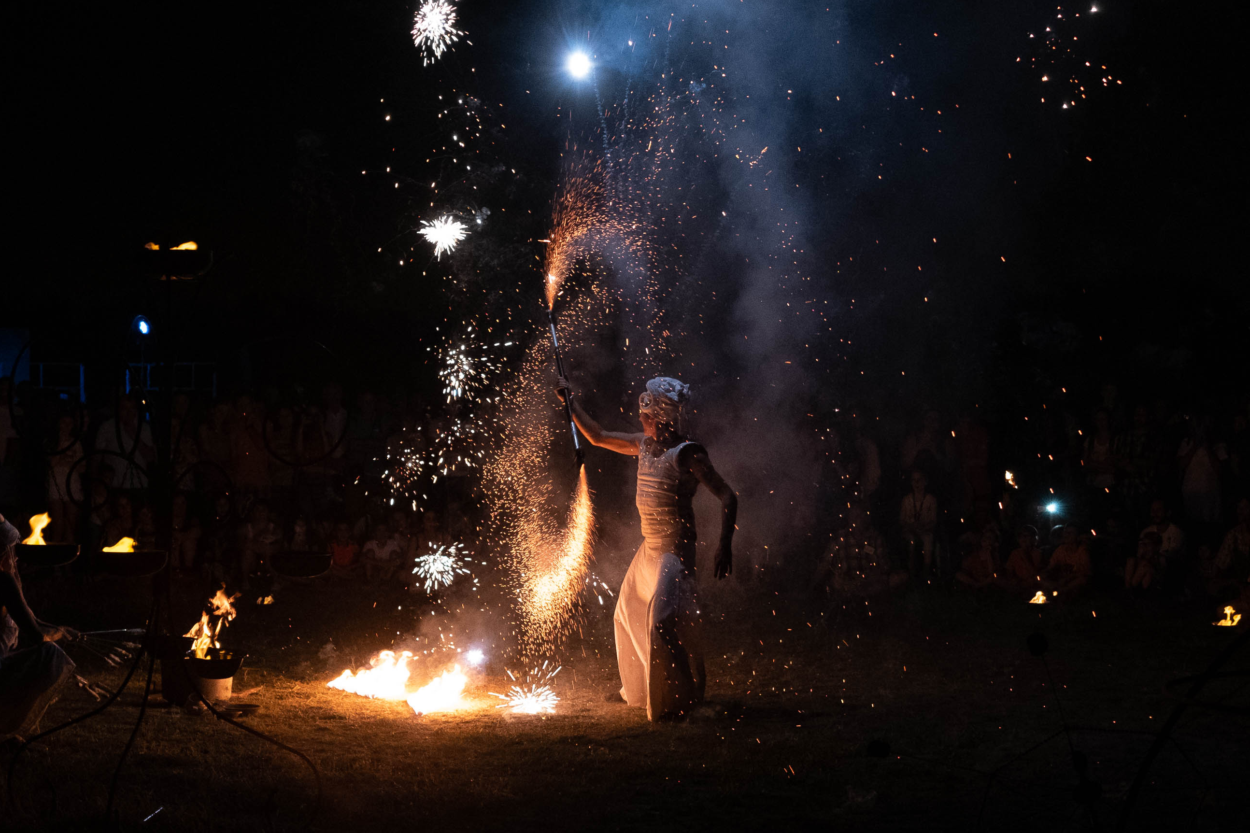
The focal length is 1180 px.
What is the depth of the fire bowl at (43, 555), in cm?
601.2
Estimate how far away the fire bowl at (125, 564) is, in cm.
564.8
